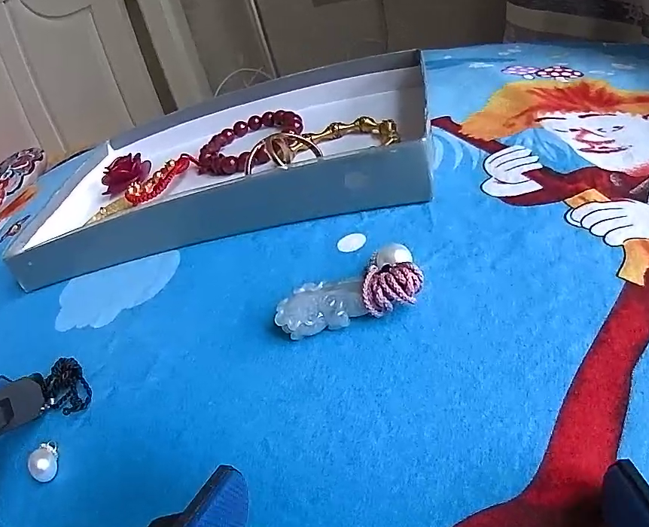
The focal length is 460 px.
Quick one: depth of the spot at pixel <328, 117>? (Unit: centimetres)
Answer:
Somewhere near 32.8 centimetres.
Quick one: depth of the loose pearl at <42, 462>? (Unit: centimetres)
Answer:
Somewhere near 15.4 centimetres.
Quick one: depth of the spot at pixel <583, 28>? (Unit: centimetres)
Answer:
Somewhere near 47.6 centimetres.
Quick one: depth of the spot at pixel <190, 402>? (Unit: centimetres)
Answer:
Somewhere near 16.4 centimetres.
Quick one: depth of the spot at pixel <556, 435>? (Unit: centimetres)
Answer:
Somewhere near 11.1 centimetres.
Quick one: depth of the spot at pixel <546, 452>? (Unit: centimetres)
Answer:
Somewhere near 10.8 centimetres.
